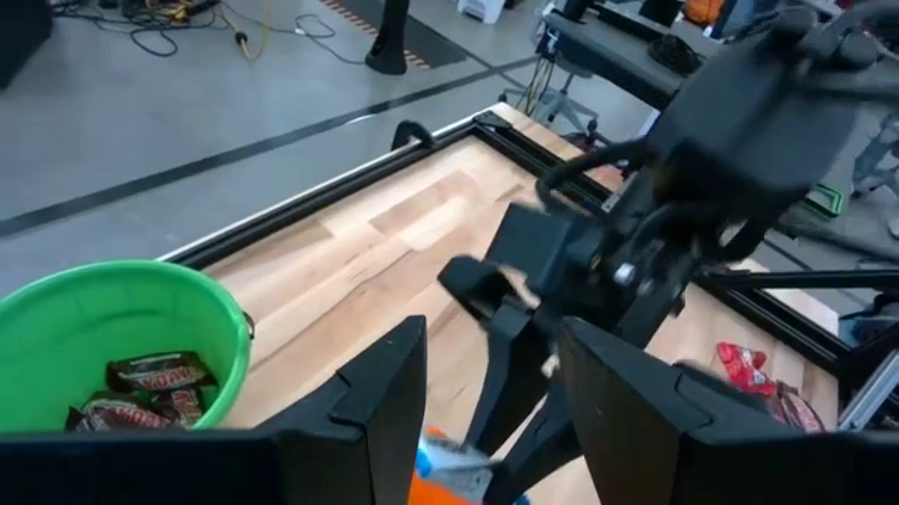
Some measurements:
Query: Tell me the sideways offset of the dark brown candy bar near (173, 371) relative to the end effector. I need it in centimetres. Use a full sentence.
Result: To line the gripper up with the dark brown candy bar near (173, 371), it needs to move 24.9 centimetres to the left.
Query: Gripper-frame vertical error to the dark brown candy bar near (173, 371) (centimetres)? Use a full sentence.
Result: In the gripper frame, the vertical correction needed to align with the dark brown candy bar near (173, 371) is 16.7 centimetres down.
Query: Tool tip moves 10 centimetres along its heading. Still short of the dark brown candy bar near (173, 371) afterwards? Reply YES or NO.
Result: YES.
